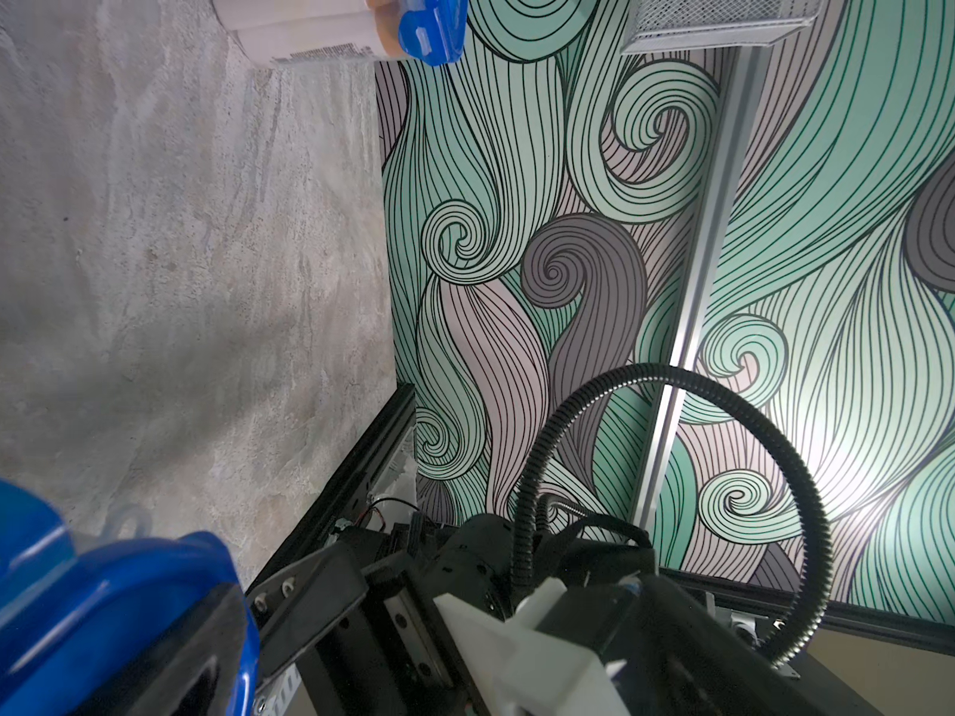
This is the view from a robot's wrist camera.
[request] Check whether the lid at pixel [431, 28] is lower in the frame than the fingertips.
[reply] no
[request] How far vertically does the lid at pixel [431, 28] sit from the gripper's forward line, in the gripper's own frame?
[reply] up by 14.5 centimetres
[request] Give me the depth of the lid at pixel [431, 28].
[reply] 22.8 centimetres
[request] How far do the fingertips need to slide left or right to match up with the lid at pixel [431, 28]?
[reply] left by 0.3 centimetres
